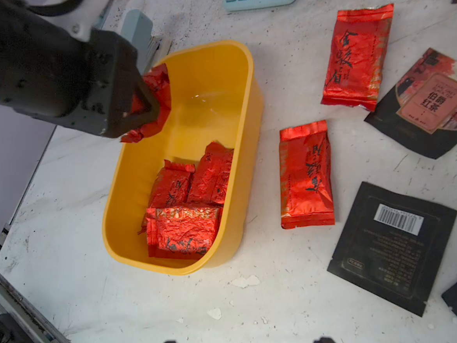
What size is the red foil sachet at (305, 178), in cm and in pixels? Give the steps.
Real span: about 10.5 cm
Edges: (302, 125), (308, 225)
Span in the image = sqrt((308 - 302)^2 + (225 - 125)^2) = 100 px
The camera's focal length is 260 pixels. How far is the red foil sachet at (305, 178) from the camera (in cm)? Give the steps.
Depth = focal length * real span / span in the image = 260 * 10.5 / 100 = 27.3 cm
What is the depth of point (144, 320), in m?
0.322
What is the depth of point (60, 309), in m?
0.389
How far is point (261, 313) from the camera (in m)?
0.266
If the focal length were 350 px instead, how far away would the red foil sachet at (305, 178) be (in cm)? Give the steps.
Depth = focal length * real span / span in the image = 350 * 10.5 / 100 = 36.8 cm
